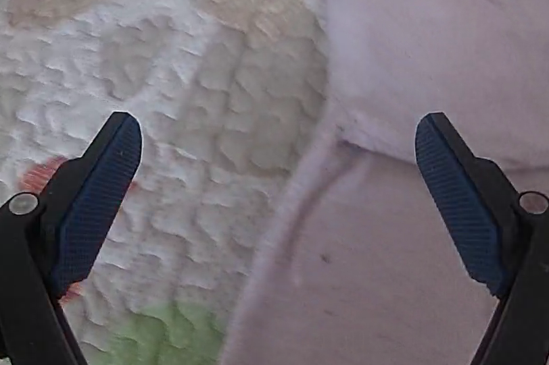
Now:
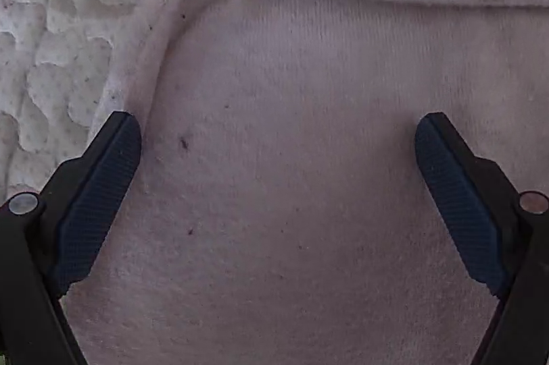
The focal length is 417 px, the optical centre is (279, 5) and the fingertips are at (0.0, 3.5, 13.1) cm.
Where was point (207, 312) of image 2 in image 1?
[335, 363]
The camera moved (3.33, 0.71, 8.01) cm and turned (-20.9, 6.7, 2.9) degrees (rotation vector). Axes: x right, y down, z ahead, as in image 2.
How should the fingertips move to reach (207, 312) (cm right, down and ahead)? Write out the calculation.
Match in image 1: (335, 363)
Lens distortion: too large to triangulate
Estimated depth ~ 9.7 cm
Right of the camera ~ -2.1 cm
Down from the camera ~ 9.1 cm
Offset = (right, down, depth) - fingertips = (-2.1, 9.1, 9.7) - (0.0, 3.5, 13.1) = (-2.1, 5.6, -3.4) cm
Between the fingers? no
